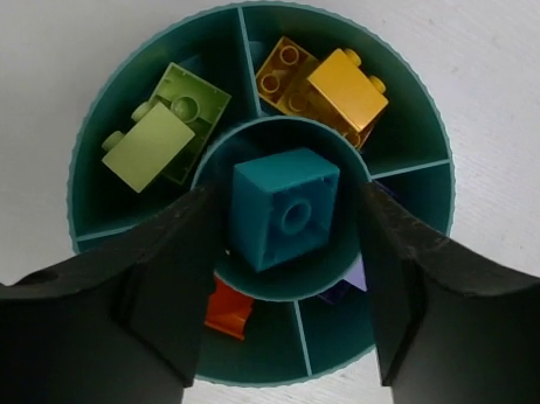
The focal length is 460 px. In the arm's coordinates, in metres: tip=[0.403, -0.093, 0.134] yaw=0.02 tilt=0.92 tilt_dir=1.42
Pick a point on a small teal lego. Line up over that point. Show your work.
Small teal lego: at (283, 190)
Going straight down, the gripper lands at: (285, 191)
Offset right in the image ≈ -0.003 m
Offset up in the image ≈ 0.002 m
Image right, in the arm's axes = (cos(yaw), sin(yaw)) = (cos(0.02), sin(0.02)) = (1.000, 0.020)
Image up, in the arm's axes = (-sin(yaw), cos(yaw)) = (-0.020, 1.000)
Move = offset right * image right + offset up * image up = -0.003 * (1.000, 0.020) + 0.002 * (-0.020, 1.000) = (-0.003, 0.002) m
Goal = tip + move = (0.403, -0.093) + (-0.003, 0.002) = (0.400, -0.091) m
Distance to move = sqrt((-0.003)^2 + 0.002^2) = 0.004 m
Already lined up (within 0.02 m)? 0.004 < 0.02, so yes
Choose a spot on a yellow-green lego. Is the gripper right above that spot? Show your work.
Yellow-green lego: at (140, 153)
Going straight down, the gripper lands at: (285, 191)
Offset right in the image ≈ -0.050 m
Offset up in the image ≈ 0.012 m
Image right, in the arm's axes = (cos(yaw), sin(yaw)) = (cos(0.02), sin(0.02)) = (1.000, 0.020)
Image up, in the arm's axes = (-sin(yaw), cos(yaw)) = (-0.020, 1.000)
Move = offset right * image right + offset up * image up = -0.050 * (1.000, 0.020) + 0.012 * (-0.020, 1.000) = (-0.050, 0.011) m
Goal = tip + move = (0.403, -0.093) + (-0.050, 0.011) = (0.353, -0.082) m
Distance to move = sqrt((-0.050)^2 + 0.011^2) = 0.051 m
Lined up (within 0.02 m)? 0.051 >= 0.02, so no
